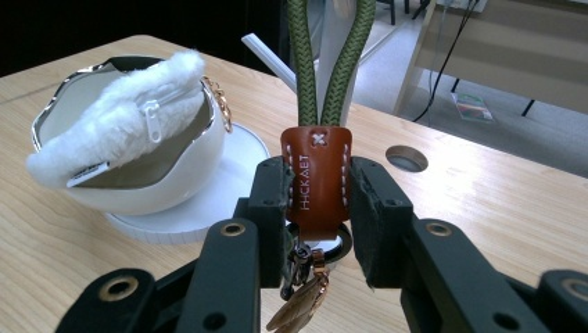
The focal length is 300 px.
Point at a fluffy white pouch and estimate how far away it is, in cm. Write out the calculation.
Location: (118, 118)
Edges: (37, 179), (203, 68)
Size in the image = √((203 − 37)² + (179 − 68)²) = 200 px
True size ≈ 11.4 cm
Depth = focal length × true size / size in the image = 300 × 11.4 / 200 = 17.1 cm
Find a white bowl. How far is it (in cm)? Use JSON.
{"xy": [132, 188], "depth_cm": 20.2}
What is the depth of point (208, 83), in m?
0.25
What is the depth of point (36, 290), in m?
0.22
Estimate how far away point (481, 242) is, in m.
0.28
